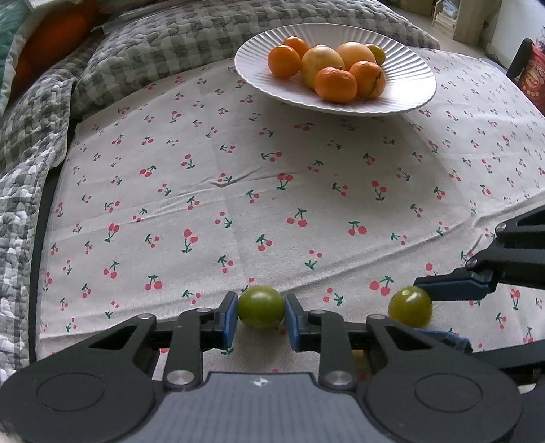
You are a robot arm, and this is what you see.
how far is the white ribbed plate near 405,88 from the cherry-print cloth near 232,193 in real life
20.6cm
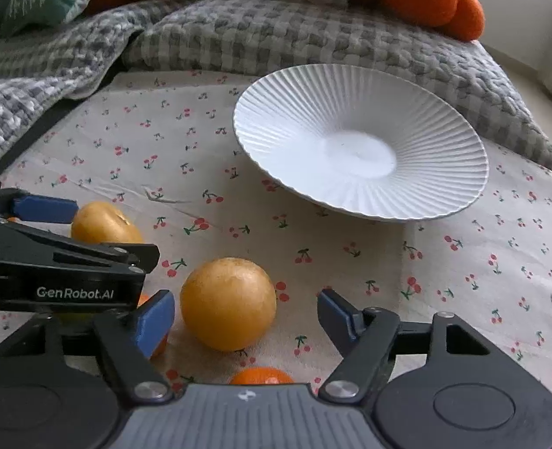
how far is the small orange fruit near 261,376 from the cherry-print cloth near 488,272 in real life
19.1cm
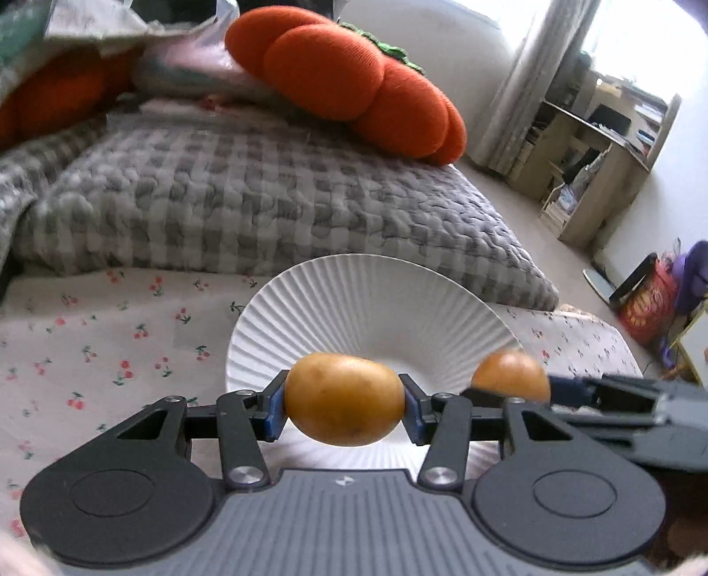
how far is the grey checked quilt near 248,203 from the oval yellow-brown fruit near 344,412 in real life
19.6cm
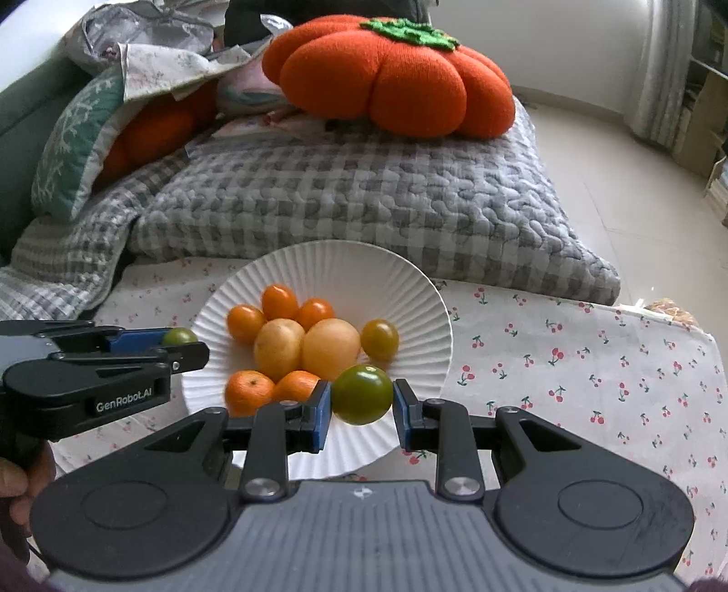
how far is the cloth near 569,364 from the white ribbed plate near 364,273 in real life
20.3cm
